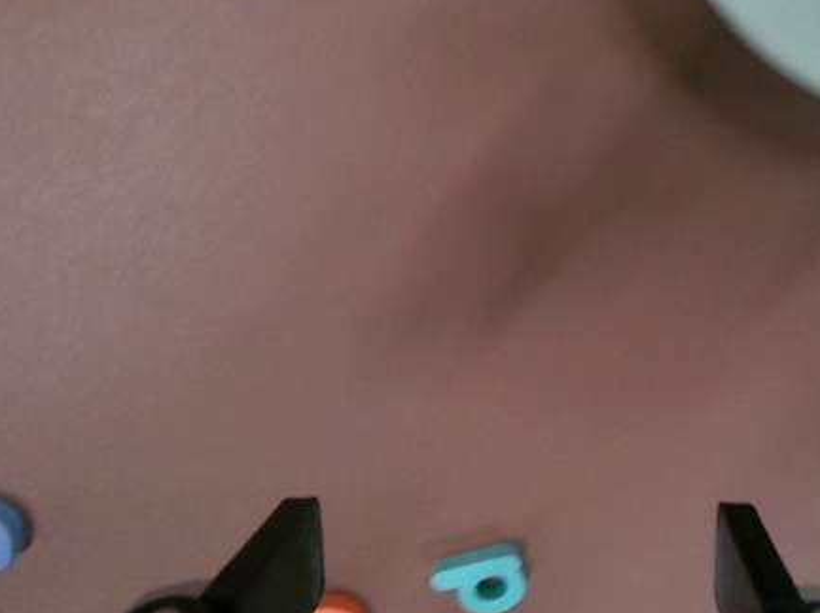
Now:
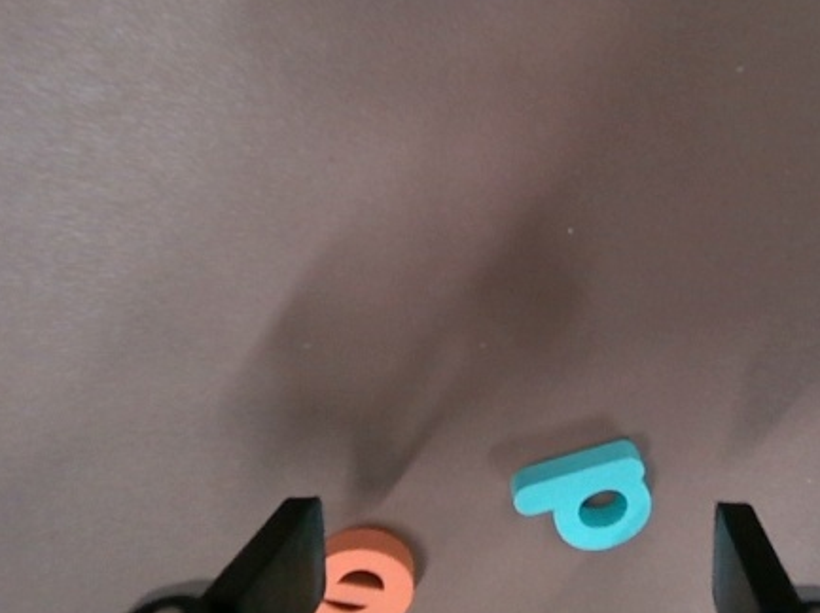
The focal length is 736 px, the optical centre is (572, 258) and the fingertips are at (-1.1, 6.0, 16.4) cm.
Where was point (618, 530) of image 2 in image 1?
[500, 603]
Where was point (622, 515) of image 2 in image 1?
[503, 593]
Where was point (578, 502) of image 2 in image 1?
[475, 583]
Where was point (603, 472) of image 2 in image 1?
[493, 563]
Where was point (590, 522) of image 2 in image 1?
[482, 597]
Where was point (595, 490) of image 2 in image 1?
[487, 576]
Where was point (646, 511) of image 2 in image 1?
[521, 591]
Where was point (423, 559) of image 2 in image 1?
out of view
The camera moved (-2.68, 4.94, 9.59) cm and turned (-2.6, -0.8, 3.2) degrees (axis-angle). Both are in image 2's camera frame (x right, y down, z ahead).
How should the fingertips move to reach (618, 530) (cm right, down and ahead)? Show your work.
In image 1: (500, 603)
Lens distortion: small
Corrected for the turn = (500, 603) rotated by (2.6, 0.8, -3.2) degrees = (530, 566)
Parallax in x = 530 - 618 = -88 px
Pixels from centre = 530 - 572 = -42 px
Depth = (focal length * move right - pixels from centre * move ahead) / parallax = (736 * (-2.68) - (-42) * 9.59) / (-88) = (-1972.48 - (-402.78)) / (-88) = -1569.7 / (-88) = 17.8 cm
Right of the camera = (x - centre x) * depth / focal length = (618 - 572) * 17.8 / 736 = 1.1 cm
Down from the camera = (y - centre y) * depth / focal length = (530 - 258) * 17.8 / 736 = 6.6 cm
Offset = (right, down, depth) - fingertips = (1.1, 6.6, 17.8) - (-1.1, 6.0, 16.4) = (2.2, 0.6, 1.4) cm
Between the fingers? maybe
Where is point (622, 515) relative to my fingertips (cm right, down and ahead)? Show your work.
In image 1: (503, 593)
Lens distortion: small
Corrected for the turn = (503, 593) rotated by (2.6, 0.8, -3.2) degrees = (532, 556)
Parallax in x = 532 - 622 = -90 px
Pixels from centre = 532 - 572 = -40 px
Depth = (focal length * move right - pixels from centre * move ahead) / parallax = (736 * (-2.68) - (-40) * 9.59) / (-90) = (-1972.48 - (-383.6)) / (-90) = -1588.88 / (-90) = 17.7 cm
Right of the camera = (x - centre x) * depth / focal length = (622 - 572) * 17.7 / 736 = 1.2 cm
Down from the camera = (y - centre y) * depth / focal length = (515 - 258) * 17.7 / 736 = 6.2 cm
Offset = (right, down, depth) - fingertips = (1.2, 6.2, 17.7) - (-1.1, 6.0, 16.4) = (2.3, 0.2, 1.3) cm
Between the fingers? maybe
